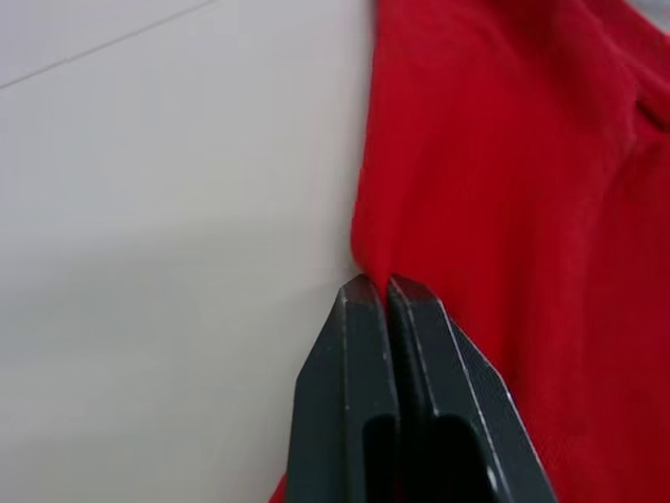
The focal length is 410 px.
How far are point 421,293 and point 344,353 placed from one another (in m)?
0.022

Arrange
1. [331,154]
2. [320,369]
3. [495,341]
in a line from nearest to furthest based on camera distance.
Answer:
1. [320,369]
2. [495,341]
3. [331,154]

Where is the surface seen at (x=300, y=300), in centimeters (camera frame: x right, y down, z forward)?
(-0.8, 1.3, 10.6)

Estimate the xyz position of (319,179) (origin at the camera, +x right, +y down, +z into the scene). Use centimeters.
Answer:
(-0.4, -2.1, 12.3)

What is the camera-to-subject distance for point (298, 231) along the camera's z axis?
11.5 cm

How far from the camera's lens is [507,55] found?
16.2 cm

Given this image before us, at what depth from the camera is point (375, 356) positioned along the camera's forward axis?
6.3cm

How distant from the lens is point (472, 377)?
0.205 ft

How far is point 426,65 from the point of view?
148 millimetres

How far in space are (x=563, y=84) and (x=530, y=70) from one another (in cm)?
1.4

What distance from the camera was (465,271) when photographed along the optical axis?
0.332ft

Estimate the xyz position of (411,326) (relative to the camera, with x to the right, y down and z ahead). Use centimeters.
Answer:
(1.3, 1.3, 6.9)

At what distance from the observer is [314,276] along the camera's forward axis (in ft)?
0.357

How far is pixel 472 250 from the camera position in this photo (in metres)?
0.106

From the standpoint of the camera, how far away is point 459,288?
0.098 meters

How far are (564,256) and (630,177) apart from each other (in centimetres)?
5.6

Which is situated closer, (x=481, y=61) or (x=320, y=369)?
(x=320, y=369)

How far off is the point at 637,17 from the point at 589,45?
4.5 centimetres

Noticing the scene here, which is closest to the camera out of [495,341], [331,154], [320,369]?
[320,369]

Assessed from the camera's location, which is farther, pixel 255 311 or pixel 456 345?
pixel 255 311

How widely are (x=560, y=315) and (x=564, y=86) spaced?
0.334 ft
